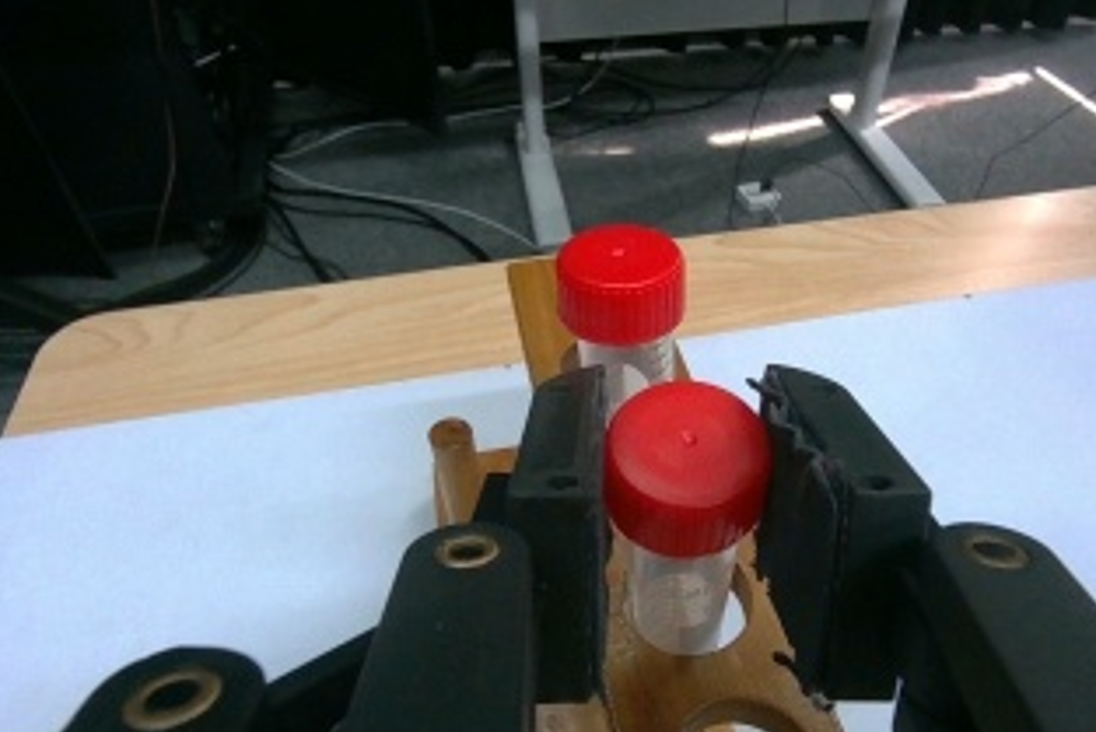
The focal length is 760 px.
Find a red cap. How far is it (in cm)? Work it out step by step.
Location: (688, 436)
Endpoints: (688, 383), (688, 555)
Size in pixels = 555 - 383 = 172 px
Real size ≈ 2.0 cm
Distance = focal length · real size / size in pixels = 760 · 2.0 / 172 = 8.8 cm
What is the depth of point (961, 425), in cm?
27.6
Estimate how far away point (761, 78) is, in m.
1.920
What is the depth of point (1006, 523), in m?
0.246
